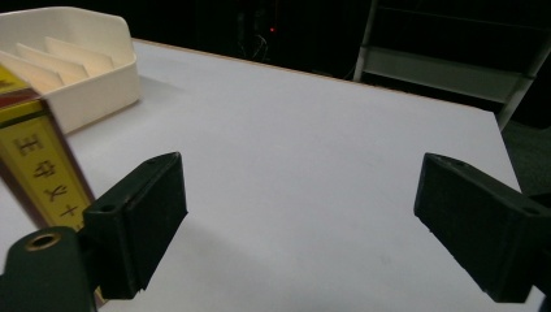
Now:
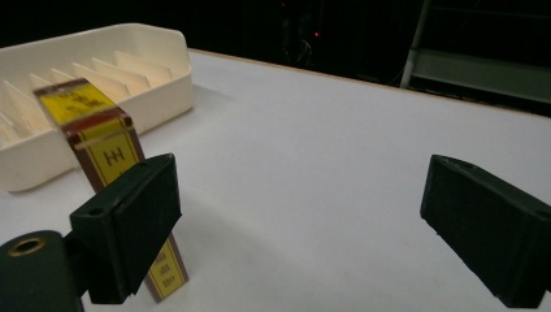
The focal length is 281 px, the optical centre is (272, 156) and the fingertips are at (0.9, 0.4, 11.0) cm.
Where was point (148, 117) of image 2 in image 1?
[88, 109]
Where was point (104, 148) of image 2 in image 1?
[16, 135]
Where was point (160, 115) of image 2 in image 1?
[102, 107]
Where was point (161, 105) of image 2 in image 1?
[103, 97]
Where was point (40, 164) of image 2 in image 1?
out of view
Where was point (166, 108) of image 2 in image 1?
[109, 100]
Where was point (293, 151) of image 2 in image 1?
[248, 143]
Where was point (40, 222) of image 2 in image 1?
out of view
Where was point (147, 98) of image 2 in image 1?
[85, 88]
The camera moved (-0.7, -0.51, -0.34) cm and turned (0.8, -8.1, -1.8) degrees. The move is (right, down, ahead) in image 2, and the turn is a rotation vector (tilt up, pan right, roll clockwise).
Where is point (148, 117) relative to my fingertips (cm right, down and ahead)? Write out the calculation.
In image 1: (88, 109)
Lens distortion: small
Corrected for the turn = (88, 109) rotated by (-0.8, 8.1, 1.8) degrees = (142, 112)
Shift in x = 142 - 148 = -6 px, too small to triangulate
Estimated depth ~ 30.6 cm
Right of the camera = (x - centre x) * depth / focal length = (148 - 272) * 30.6 / 281 = -13.5 cm
Down from the camera = (y - centre y) * depth / focal length = (117 - 156) * 30.6 / 281 = -4.2 cm
Offset = (right, down, depth) - fingertips = (-13.5, -4.2, 30.6) - (0.9, 0.4, 11.0) = (-14.4, -4.6, 19.6) cm
Is that point where the fingertips would close? no
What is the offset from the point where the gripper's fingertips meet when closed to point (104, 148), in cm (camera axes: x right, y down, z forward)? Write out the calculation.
In image 1: (16, 135)
Lens distortion: small, but the parallax is too slight for a reliable depth
Estimated depth ~ 10.5 cm
Right of the camera = (x - centre x) * depth / focal length = (104 - 272) * 10.5 / 281 = -6.3 cm
Down from the camera = (y - centre y) * depth / focal length = (148 - 156) * 10.5 / 281 = -0.3 cm
Offset = (right, down, depth) - fingertips = (-6.3, -0.3, 10.5) - (0.9, 0.4, 11.0) = (-7.2, -0.7, -0.5) cm
Is that point where the fingertips would close? no
